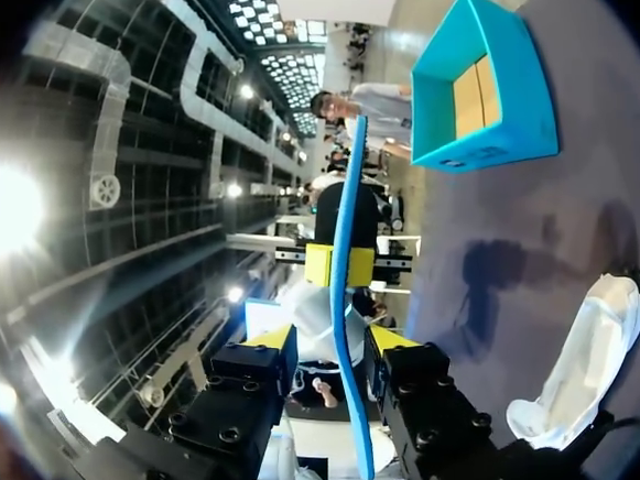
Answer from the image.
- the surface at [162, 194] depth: 4.00 meters
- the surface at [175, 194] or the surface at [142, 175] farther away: the surface at [175, 194]
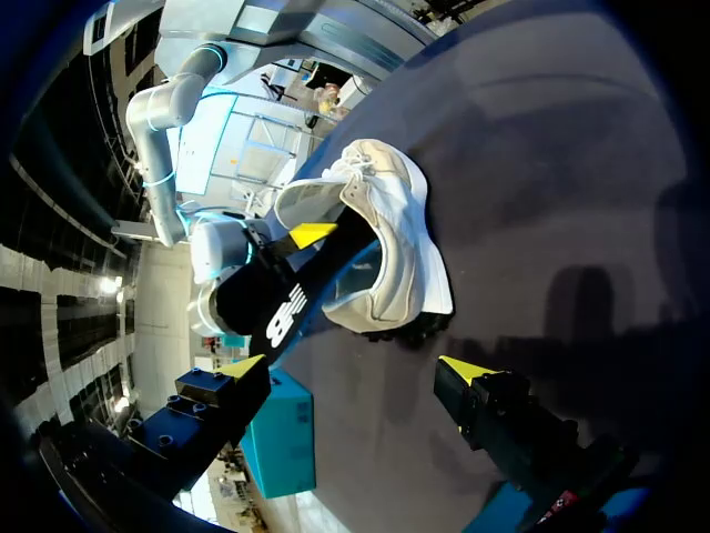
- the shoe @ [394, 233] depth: 0.21 meters
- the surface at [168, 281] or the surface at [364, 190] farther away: the surface at [168, 281]
